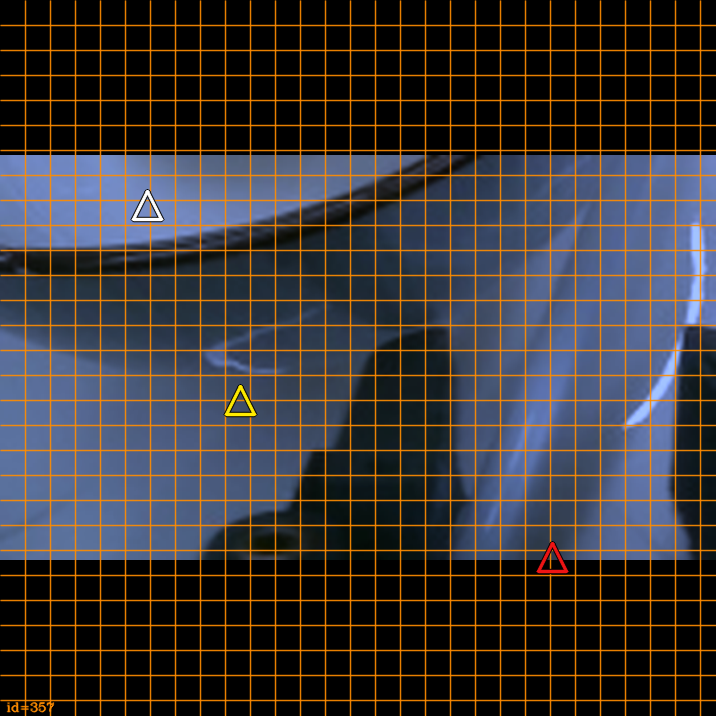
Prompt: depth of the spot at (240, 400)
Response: 5.7 inches

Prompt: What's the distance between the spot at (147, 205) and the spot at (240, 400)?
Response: 1.3 inches

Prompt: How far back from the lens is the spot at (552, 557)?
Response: 4.9 inches

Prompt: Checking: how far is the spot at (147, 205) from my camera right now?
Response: 5.5 inches

